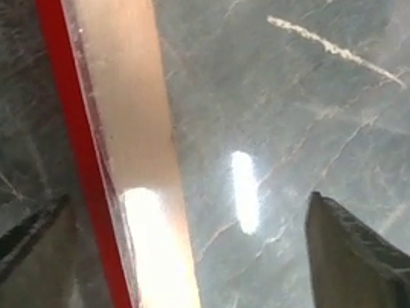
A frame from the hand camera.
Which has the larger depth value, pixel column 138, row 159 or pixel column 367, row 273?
pixel column 138, row 159

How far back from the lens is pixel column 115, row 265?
6.4 inches

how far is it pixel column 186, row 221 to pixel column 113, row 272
1.1 inches

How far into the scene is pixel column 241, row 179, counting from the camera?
7.4 inches

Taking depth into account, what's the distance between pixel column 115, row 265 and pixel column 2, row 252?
2.2 inches

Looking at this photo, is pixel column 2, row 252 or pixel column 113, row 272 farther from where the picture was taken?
pixel column 113, row 272

